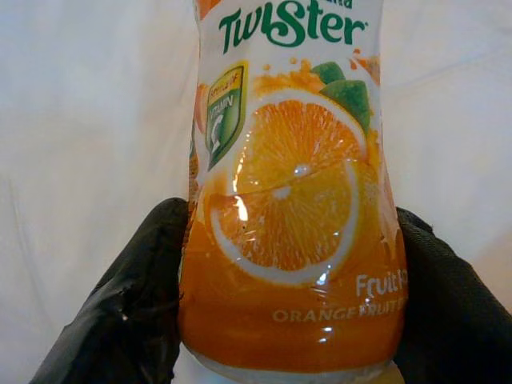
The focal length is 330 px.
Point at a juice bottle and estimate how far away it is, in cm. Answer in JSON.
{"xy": [292, 200], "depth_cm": 6.2}
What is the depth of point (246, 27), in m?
0.071
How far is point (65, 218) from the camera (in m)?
0.117
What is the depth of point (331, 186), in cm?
6.3
